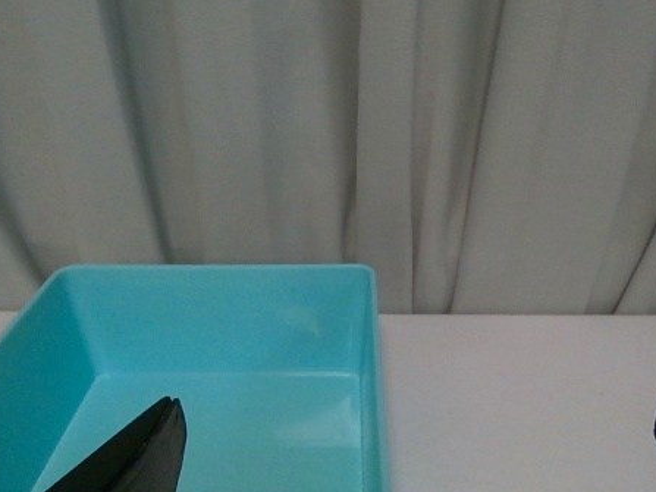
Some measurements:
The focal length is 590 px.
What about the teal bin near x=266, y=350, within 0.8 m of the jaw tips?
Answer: yes
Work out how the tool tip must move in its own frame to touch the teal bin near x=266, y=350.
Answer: left by 0.084 m, down by 0.219 m, forward by 0.306 m
